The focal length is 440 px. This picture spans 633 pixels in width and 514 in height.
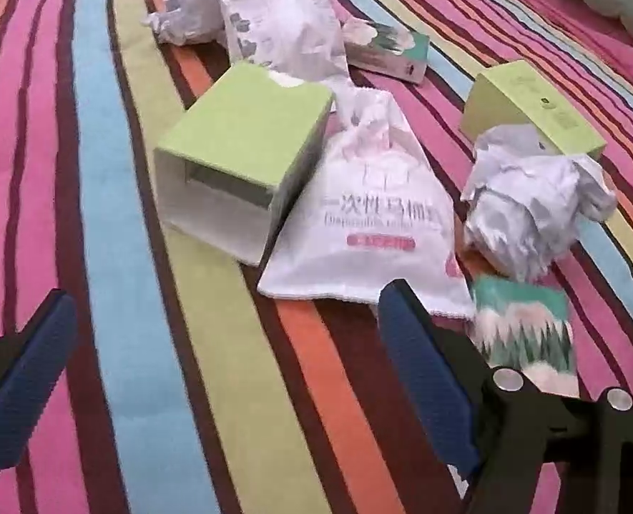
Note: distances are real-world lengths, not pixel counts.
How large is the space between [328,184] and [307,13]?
137 millimetres

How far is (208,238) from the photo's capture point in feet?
0.662

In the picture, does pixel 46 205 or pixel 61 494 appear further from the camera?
pixel 46 205

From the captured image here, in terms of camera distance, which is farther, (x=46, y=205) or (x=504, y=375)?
(x=46, y=205)

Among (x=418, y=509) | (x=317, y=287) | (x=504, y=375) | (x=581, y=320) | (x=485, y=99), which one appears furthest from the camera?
(x=485, y=99)

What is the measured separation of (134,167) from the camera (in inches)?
8.65

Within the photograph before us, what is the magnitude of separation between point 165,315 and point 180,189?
0.056 m

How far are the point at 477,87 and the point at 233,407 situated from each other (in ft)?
0.780

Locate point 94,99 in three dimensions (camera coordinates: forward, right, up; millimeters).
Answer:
(246, -143, 101)

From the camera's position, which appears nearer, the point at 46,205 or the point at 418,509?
the point at 418,509

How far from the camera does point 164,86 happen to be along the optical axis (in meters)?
0.264

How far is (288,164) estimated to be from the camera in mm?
177

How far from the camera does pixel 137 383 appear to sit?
0.157 m

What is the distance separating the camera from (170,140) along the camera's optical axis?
0.560ft

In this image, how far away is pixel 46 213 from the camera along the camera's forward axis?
0.627ft

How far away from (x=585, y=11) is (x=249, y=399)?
66.2cm

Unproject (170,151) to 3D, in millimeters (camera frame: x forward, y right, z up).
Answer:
(168, -59, 42)

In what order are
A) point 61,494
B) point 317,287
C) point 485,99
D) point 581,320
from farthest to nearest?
point 485,99, point 581,320, point 317,287, point 61,494

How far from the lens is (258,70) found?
21.1 cm

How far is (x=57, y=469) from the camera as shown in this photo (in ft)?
0.426

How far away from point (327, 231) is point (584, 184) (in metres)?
0.126

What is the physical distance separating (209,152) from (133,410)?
0.108m

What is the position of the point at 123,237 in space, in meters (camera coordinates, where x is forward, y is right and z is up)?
(0.193, -0.091, 0.008)
